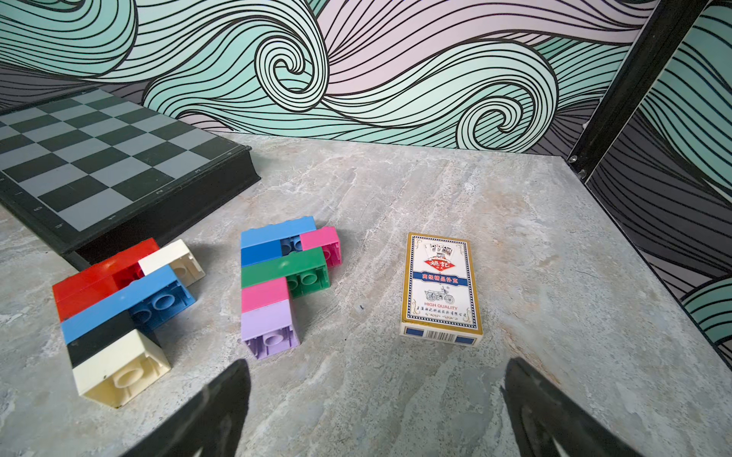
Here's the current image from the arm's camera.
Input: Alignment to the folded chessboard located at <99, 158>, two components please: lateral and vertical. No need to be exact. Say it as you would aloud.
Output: Two hundred ninety-three millimetres to the left and twenty-six millimetres up.
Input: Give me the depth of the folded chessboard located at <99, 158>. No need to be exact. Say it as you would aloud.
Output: Two hundred seventy-two millimetres.
